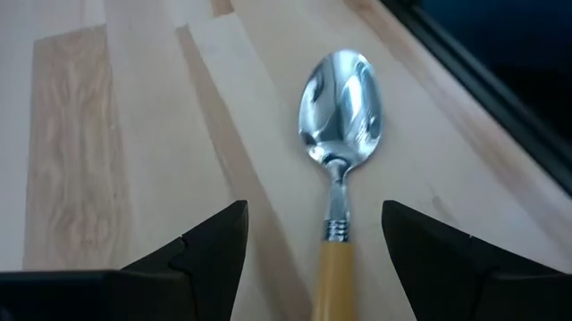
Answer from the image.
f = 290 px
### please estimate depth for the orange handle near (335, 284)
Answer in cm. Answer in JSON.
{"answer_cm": 10.5}

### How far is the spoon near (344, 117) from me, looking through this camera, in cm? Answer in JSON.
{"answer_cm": 12.7}

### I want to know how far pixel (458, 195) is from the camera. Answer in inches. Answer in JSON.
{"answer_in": 5.0}

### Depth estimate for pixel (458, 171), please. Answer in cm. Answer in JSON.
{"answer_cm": 13.3}

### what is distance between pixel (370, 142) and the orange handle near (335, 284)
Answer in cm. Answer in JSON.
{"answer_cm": 6.1}

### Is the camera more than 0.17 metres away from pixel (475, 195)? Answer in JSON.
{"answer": false}

